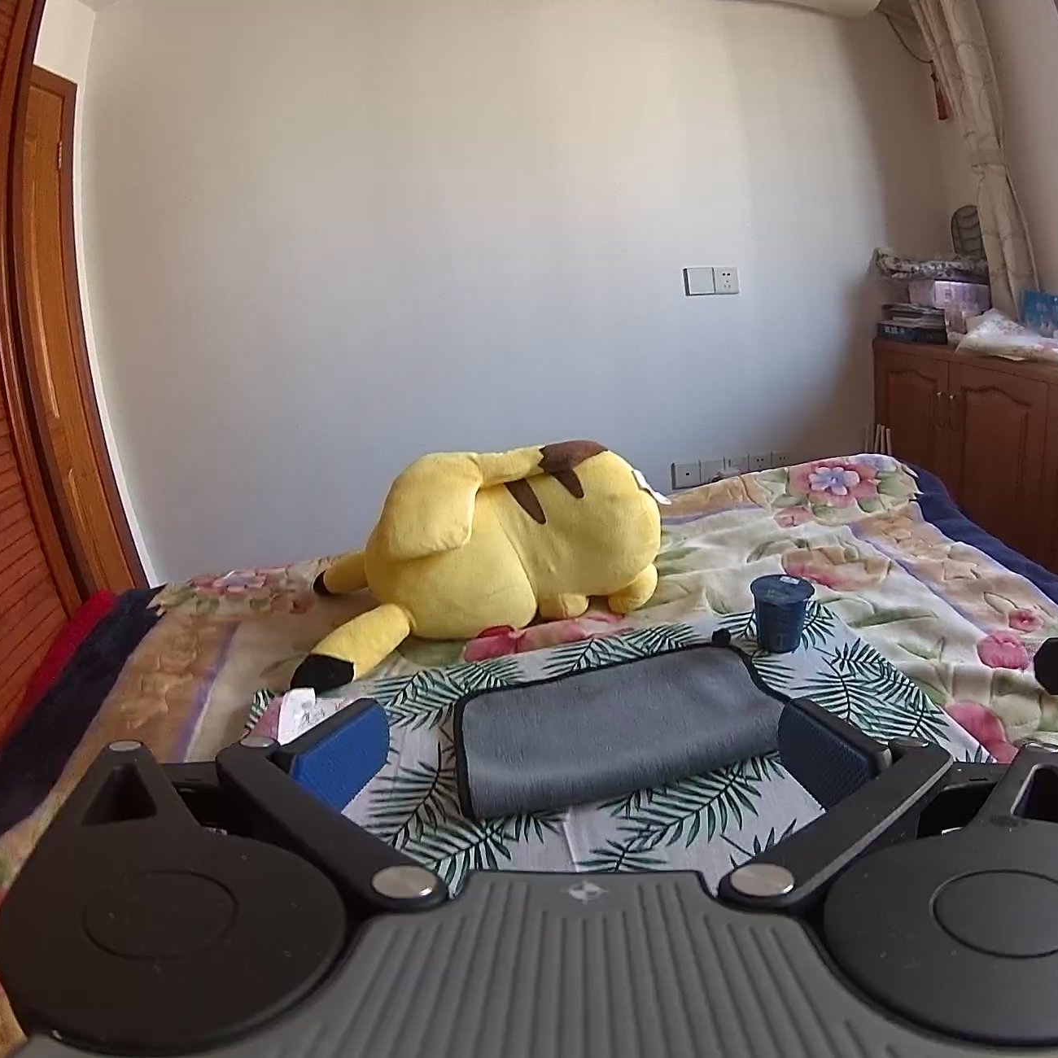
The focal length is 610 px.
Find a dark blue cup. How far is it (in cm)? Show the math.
Position in the image: (783, 596)
Edge pixels: (782, 574), (782, 653)
Apparent size = 653 − 574 = 79 px
Actual size ≈ 8.3 cm
Distance = focal length × actual size / apparent size = 610 × 8.3 / 79 = 64.1 cm
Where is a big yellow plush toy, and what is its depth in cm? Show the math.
Position in the image: (484, 541)
Edge pixels: (439, 453), (485, 629)
Apparent size = √((485 − 439)² + (629 − 453)²) = 182 px
Actual size ≈ 22.3 cm
Distance = focal length × actual size / apparent size = 610 × 22.3 / 182 = 74.7 cm
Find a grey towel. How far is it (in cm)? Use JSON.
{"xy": [588, 736], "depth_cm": 51.1}
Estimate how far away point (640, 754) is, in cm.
47.6
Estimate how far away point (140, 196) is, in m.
1.165
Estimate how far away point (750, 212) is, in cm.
155.0
